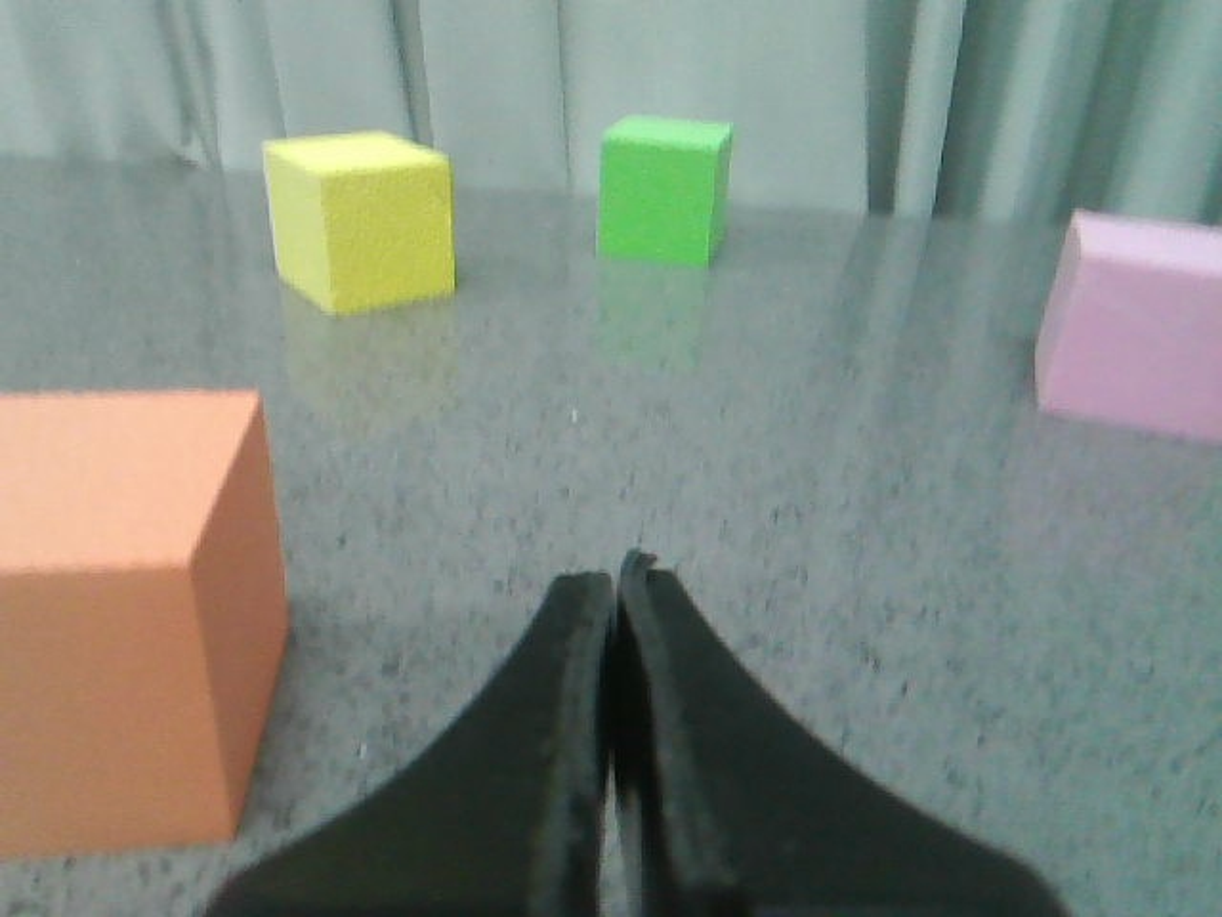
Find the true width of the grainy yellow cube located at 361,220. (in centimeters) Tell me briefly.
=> 8.2 centimetres
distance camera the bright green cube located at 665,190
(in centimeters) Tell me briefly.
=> Looks like 48.0 centimetres.
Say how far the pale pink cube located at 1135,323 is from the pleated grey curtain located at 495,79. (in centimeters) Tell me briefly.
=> About 40.8 centimetres.
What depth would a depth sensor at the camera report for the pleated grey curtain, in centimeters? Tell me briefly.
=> Close to 59.3 centimetres.
